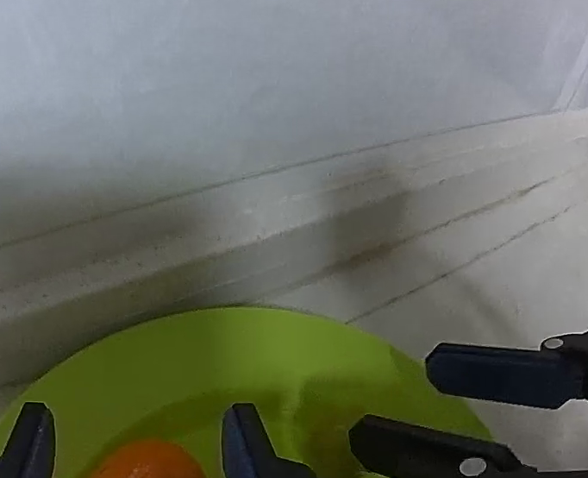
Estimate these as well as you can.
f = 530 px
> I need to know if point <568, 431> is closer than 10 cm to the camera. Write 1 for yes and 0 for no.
0
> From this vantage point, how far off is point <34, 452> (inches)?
~3.4 in.
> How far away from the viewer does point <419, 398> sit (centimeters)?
~21.2 cm.
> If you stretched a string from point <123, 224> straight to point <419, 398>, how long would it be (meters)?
~0.138 m.
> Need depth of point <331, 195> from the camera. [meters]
~0.240 m.
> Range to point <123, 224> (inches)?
~7.1 in.
